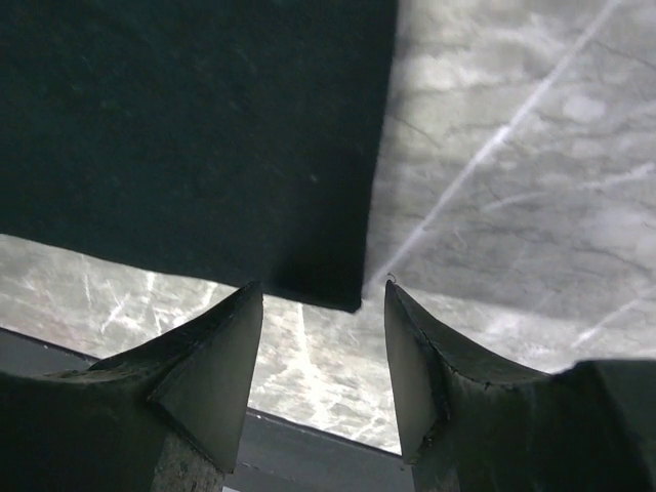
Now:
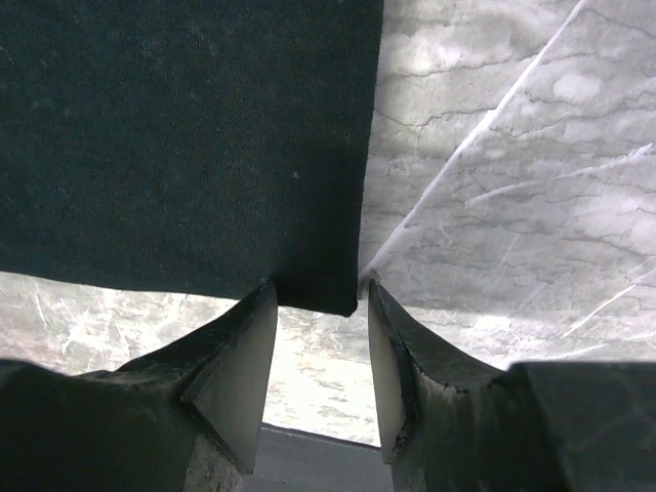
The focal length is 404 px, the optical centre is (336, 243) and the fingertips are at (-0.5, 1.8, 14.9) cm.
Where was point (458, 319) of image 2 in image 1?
[470, 322]
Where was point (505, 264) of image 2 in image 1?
[516, 271]
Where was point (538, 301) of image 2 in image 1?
[547, 309]
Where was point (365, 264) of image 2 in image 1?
[385, 264]
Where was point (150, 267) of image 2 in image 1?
[180, 253]
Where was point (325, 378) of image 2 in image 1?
[340, 375]
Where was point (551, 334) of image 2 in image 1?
[560, 344]
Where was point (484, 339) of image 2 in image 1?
[494, 345]
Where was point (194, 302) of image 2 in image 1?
[225, 291]
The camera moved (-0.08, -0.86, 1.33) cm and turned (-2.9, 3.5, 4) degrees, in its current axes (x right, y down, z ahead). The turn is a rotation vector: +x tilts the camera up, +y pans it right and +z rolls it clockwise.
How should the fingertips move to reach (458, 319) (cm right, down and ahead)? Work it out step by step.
Same point in image 1: (470, 322)
Lens distortion: small
Corrected for the turn = (470, 322) rotated by (2.9, -3.5, -4) degrees = (447, 291)
Disparity in y = 291 - 319 = -28 px
Pixels from centre = 291 - 243 = 48 px
Depth = (focal length * move down - pixels from centre * move ahead) / disparity = (404 * (-0.86) - 48 * 1.33) / (-28) = (-347.44 - 63.84) / (-28) = -411.28 / (-28) = 14.7 cm
Right of the camera = (x - centre x) * depth / focal length = (458 - 336) * 14.7 / 404 = 4.4 cm
Down from the camera = (y - centre y) * depth / focal length = (319 - 243) * 14.7 / 404 = 2.8 cm
Offset = (right, down, depth) - fingertips = (4.4, 2.8, 14.7) - (-0.5, 1.8, 14.9) = (4.9, 1.0, -0.2) cm
Between the fingers? no
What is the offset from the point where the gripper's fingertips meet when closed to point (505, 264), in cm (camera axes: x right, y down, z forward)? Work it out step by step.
Same point in image 1: (516, 271)
Lens distortion: small
Corrected for the turn = (516, 271) rotated by (2.9, -3.5, -4) degrees = (488, 239)
Disparity in y = 239 - 264 = -25 px
Pixels from centre = 239 - 243 = -4 px
Depth = (focal length * move down - pixels from centre * move ahead) / disparity = (404 * (-0.86) - (-4) * 1.33) / (-25) = (-347.44 - (-5.32)) / (-25) = -342.12 / (-25) = 13.7 cm
Right of the camera = (x - centre x) * depth / focal length = (505 - 336) * 13.7 / 404 = 5.7 cm
Down from the camera = (y - centre y) * depth / focal length = (264 - 243) * 13.7 / 404 = 0.7 cm
Offset = (right, down, depth) - fingertips = (5.7, 0.7, 13.7) - (-0.5, 1.8, 14.9) = (6.2, -1.1, -1.2) cm
Between the fingers? no
